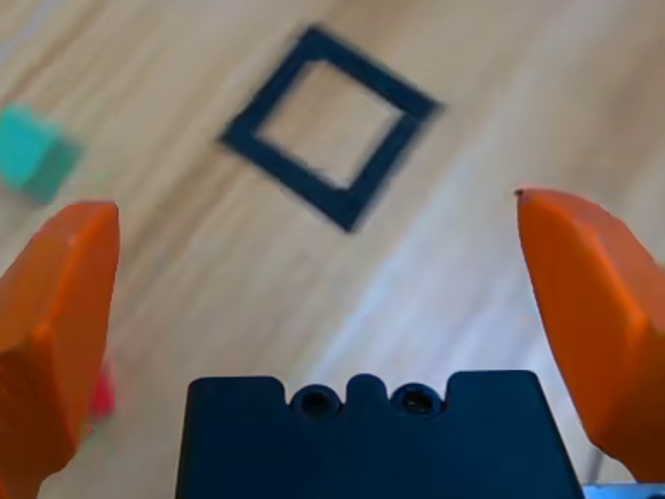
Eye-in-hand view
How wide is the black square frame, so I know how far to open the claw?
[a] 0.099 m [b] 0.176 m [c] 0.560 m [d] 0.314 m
a

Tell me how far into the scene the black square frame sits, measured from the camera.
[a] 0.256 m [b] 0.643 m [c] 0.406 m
c

